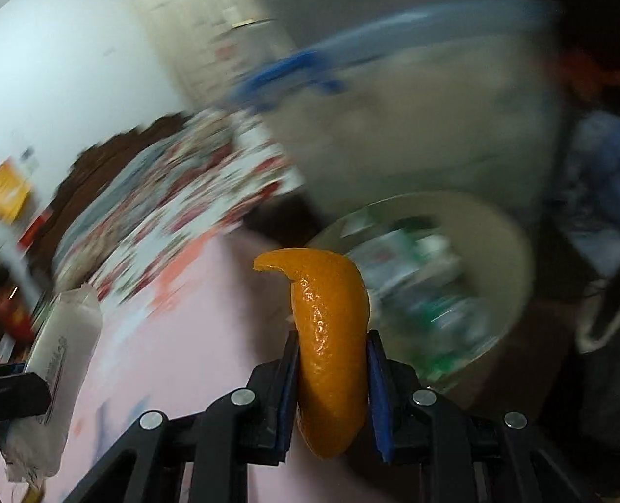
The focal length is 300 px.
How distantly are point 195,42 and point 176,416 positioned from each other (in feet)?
6.569

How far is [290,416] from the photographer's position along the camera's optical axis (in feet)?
0.264

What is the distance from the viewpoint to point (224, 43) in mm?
370

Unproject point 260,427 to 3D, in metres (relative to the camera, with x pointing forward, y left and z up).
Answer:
(0.069, 0.014, -0.046)

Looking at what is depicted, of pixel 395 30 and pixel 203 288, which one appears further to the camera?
pixel 203 288

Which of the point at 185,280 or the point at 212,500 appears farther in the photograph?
the point at 185,280

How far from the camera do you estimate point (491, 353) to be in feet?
0.519

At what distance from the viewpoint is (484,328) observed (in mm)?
163

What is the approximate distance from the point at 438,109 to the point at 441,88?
0.074 ft

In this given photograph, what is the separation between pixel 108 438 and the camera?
0.219 metres

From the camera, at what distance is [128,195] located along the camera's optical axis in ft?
5.470

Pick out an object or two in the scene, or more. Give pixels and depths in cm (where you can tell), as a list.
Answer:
- round beige trash bin (504, 269): 21.3 cm
- packet (58, 347)
- orange peel (330, 342): 10.1 cm

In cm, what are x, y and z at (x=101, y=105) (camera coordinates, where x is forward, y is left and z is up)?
(174.8, 165.1, 116.9)

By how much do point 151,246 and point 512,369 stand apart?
101.5 centimetres

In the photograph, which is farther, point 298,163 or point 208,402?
point 298,163

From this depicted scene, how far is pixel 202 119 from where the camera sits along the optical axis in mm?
1914

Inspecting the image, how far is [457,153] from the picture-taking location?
9.97 inches

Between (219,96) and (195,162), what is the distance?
2.184 ft
